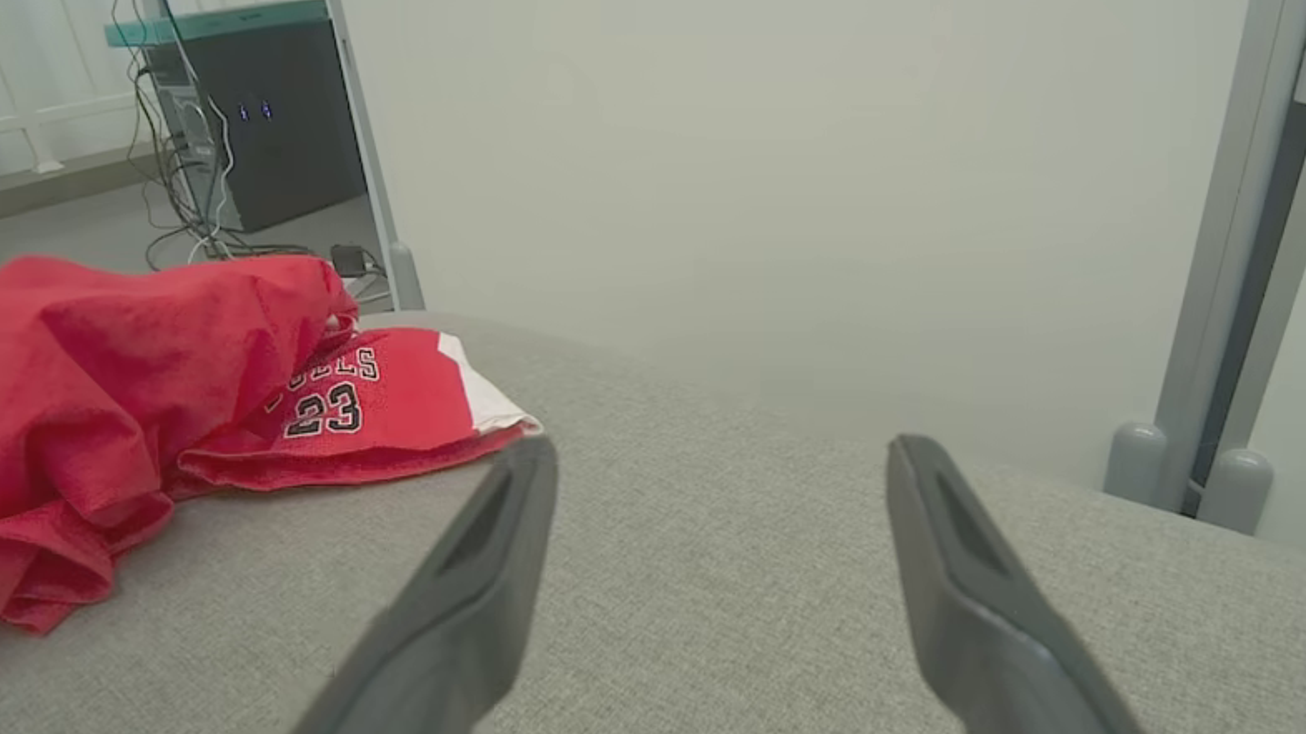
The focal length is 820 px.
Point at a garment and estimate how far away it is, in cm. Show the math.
Pixel: (127, 390)
Edges: (50, 258), (159, 528)
Apparent span = sqrt((159 - 50)^2 + (528 - 258)^2) = 291 px
Physical span ≈ 12.3 cm
Depth = focal length * physical span / apparent span = 820 * 12.3 / 291 = 34.7 cm
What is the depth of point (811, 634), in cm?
28.9
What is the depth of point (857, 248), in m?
0.74
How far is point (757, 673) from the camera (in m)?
0.27
